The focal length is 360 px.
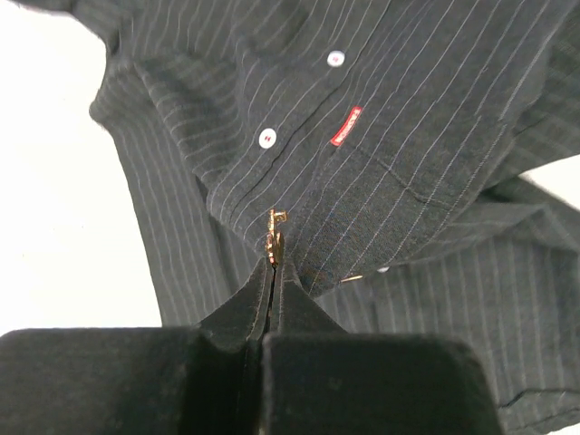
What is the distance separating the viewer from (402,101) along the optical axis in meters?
0.19

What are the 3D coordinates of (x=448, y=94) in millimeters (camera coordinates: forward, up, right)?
(179, 65, 79)

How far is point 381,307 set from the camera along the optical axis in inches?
10.94

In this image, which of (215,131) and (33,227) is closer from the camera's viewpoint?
(215,131)

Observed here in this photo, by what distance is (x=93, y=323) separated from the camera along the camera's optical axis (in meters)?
0.38

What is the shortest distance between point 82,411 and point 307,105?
23.6cm

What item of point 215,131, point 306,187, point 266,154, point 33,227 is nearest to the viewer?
point 306,187

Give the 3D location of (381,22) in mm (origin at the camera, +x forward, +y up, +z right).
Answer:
(247, 140, 62)

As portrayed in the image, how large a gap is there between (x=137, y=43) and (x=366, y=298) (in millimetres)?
289

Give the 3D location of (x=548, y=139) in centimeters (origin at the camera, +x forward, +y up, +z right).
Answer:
(22.8, 5.4, 16.7)

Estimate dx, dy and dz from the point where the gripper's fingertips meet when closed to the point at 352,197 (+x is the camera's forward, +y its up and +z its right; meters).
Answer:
(0.022, 0.031, 0.036)

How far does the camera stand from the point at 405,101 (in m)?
0.19

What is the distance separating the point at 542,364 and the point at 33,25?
534 millimetres

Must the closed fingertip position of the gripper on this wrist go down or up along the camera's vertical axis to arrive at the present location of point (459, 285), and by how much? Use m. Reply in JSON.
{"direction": "down", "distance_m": 0.029}

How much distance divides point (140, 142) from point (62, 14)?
0.464ft

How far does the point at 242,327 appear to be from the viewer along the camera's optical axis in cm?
7.9

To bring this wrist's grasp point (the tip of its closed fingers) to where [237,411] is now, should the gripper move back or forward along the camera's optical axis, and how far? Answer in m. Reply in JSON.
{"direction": "back", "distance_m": 0.090}

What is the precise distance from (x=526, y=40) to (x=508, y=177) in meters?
0.10

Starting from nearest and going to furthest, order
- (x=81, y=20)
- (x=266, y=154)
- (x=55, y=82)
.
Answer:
(x=266, y=154) → (x=81, y=20) → (x=55, y=82)

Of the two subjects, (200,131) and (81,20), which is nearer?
(200,131)

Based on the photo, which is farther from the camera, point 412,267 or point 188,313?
point 188,313

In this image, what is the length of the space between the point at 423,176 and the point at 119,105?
257mm

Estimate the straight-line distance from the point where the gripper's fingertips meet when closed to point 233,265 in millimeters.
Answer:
172

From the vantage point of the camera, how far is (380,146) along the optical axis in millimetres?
180

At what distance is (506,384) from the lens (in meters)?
0.27

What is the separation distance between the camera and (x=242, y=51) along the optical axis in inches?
10.40

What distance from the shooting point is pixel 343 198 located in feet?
0.57
